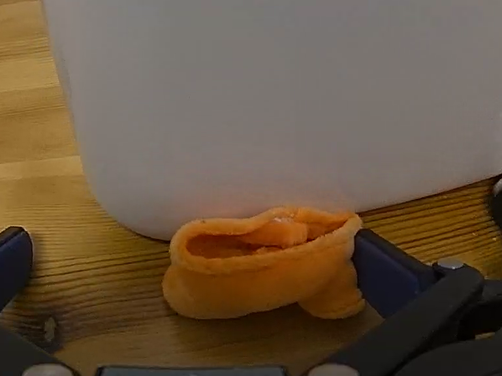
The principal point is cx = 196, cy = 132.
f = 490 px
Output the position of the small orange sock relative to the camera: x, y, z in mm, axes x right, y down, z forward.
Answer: (17, 38, 120)
